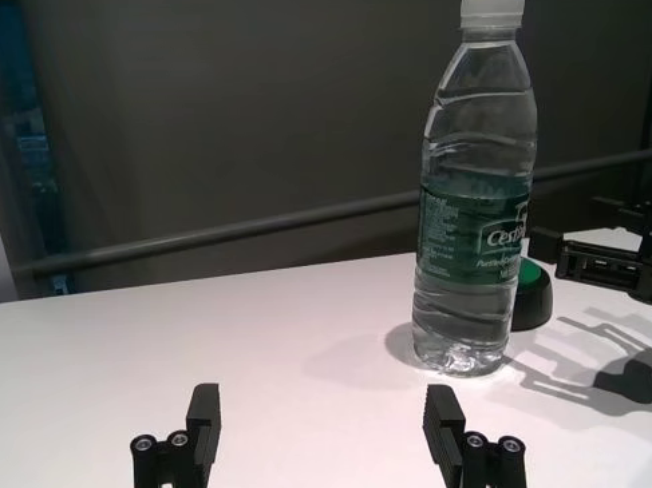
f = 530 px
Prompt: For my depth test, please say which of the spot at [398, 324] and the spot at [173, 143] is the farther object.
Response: the spot at [173, 143]

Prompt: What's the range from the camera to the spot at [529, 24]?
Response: 1080 millimetres

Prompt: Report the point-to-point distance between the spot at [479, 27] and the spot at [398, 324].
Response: 219 millimetres

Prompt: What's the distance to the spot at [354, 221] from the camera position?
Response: 1040 millimetres

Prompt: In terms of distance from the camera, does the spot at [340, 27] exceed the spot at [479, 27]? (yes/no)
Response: yes

